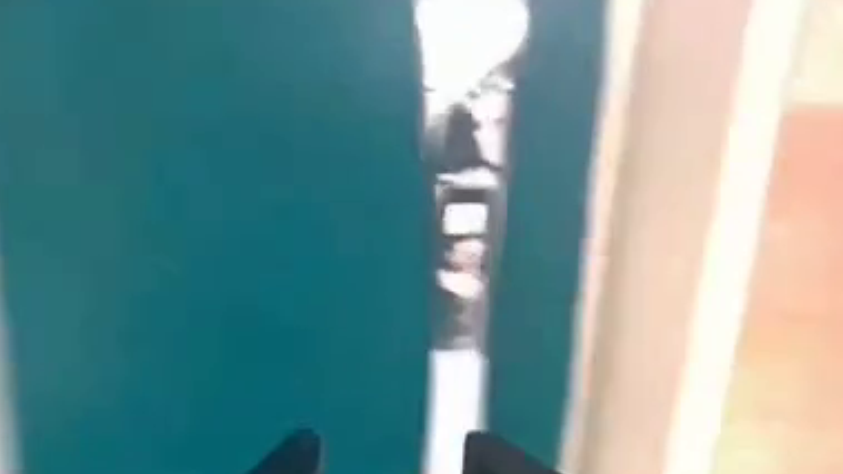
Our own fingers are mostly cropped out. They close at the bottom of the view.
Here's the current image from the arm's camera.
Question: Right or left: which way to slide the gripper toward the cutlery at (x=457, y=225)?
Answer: My answer: right.

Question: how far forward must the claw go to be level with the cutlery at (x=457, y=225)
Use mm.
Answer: 53mm in the pointing direction.

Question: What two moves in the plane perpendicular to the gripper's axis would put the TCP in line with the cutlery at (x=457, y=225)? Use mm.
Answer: Go 16mm right and 25mm up.

